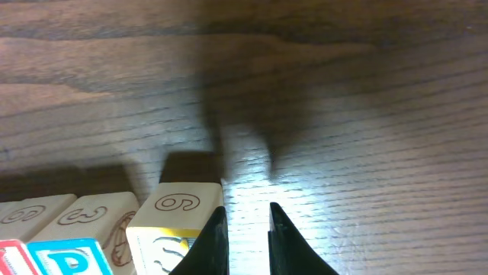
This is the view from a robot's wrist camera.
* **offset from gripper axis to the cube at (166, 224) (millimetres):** 26 to the left / 6 up
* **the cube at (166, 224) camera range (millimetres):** 88
